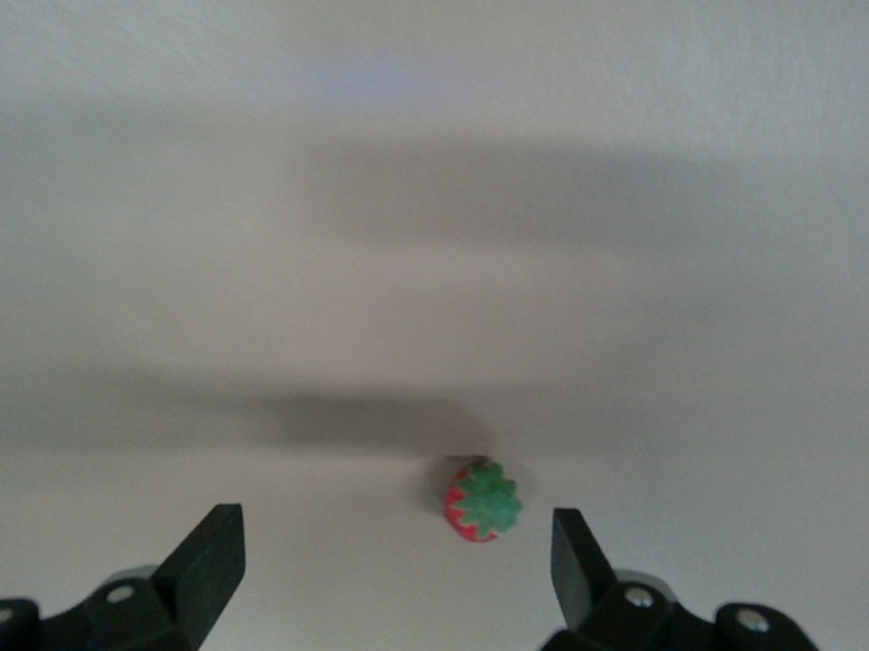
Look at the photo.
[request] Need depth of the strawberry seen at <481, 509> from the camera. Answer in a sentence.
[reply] The camera sees the strawberry seen at <481, 509> at a depth of 209 millimetres.
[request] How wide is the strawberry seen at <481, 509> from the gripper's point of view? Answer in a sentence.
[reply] A gripper closing on the strawberry seen at <481, 509> needs an opening of about 29 millimetres.
